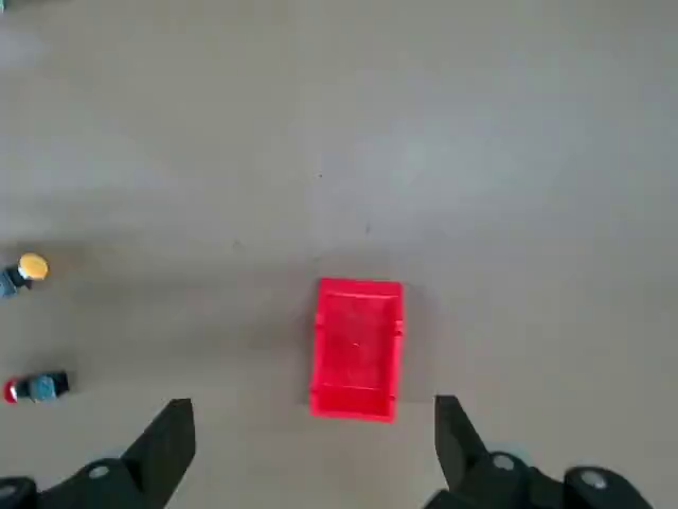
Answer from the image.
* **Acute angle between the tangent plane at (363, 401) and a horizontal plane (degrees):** 87°
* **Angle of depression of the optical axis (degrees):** 82°
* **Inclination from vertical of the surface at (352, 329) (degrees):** 88°
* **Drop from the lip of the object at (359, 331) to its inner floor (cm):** 7.4 centimeters
